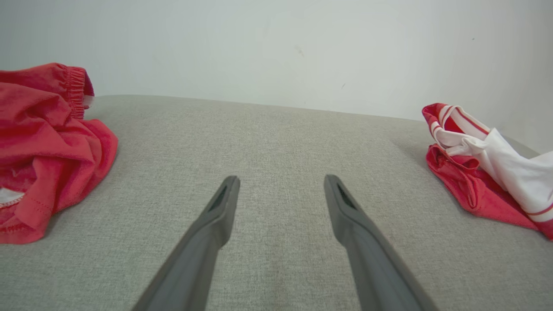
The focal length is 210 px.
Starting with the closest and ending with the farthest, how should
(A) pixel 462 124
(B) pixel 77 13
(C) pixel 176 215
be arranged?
(C) pixel 176 215 < (A) pixel 462 124 < (B) pixel 77 13

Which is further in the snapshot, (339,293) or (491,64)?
(491,64)

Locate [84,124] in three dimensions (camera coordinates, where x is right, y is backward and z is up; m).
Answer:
(-0.213, -0.231, 0.029)

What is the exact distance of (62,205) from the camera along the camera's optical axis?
0.568 ft

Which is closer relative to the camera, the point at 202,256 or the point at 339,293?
the point at 202,256

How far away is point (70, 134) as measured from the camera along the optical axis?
0.20m

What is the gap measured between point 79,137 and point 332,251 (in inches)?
10.21

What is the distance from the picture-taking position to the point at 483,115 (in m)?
0.76

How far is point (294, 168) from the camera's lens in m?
0.25

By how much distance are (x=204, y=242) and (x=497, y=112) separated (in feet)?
3.69

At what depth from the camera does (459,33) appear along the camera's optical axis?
0.61 metres

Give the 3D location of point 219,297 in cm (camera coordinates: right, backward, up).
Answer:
(-3.8, -14.3, -10.1)

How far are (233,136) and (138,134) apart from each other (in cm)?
12.7

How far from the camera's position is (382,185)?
244 mm

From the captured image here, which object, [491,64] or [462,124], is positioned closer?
[462,124]

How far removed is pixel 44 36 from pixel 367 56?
3.099 feet

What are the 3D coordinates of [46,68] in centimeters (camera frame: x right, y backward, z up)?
(-23.7, -20.7, 8.6)

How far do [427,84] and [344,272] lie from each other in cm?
76.4

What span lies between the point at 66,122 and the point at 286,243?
25.1cm

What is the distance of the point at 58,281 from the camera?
5.40 inches

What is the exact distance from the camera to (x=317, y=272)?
0.16 metres

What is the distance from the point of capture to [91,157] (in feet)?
0.62

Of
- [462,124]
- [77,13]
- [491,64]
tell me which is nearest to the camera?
[462,124]
